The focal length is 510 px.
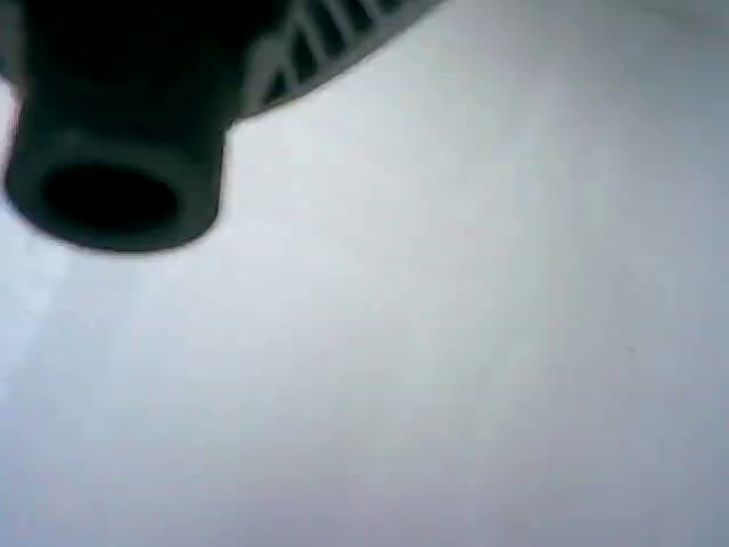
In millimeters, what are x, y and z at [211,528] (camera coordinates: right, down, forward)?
(-74, 115, 233)

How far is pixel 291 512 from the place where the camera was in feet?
0.77

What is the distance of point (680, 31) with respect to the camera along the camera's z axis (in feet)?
0.77

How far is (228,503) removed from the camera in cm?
23.2

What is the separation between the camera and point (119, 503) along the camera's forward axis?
0.23 m

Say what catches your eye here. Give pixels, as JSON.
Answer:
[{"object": "black sleeve", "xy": [115, 171]}]

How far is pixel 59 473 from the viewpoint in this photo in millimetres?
223

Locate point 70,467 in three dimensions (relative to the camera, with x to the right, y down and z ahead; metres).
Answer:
(-0.133, 0.084, 0.223)

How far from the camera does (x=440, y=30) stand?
0.737 feet

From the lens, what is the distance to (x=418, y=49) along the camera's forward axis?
22.4 centimetres

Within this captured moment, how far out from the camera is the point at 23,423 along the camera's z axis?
22.1cm
